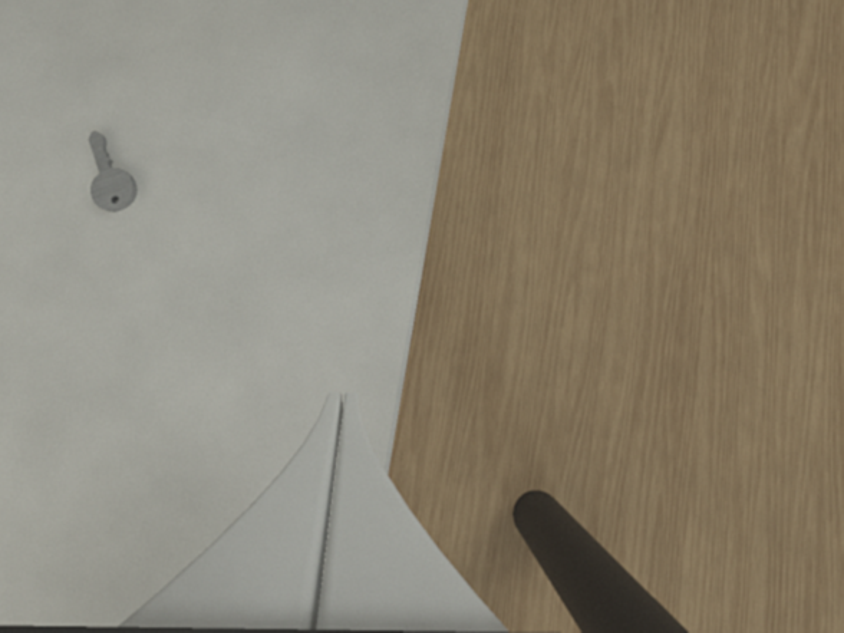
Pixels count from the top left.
Check: the key at (109, 180) lies to the left of the end effector?
Answer: yes
how far left-right is the spot at pixel (190, 29) relative to the hand
No need to be exact.
Answer: left 9 centimeters
how far is the key at (109, 180) in front of gripper along the direction its pointing
No need to be exact.
Answer: 13 centimeters
